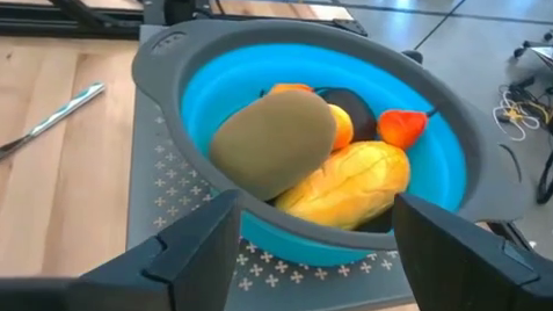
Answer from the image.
Q: If the jaws kept going straight ahead, would they pass within 9.6 millimetres of the fruit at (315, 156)? True or false?
A: false
Q: depth of the fruit
Answer in millimetres. Reply in plain English.
A: The depth is 195 millimetres.
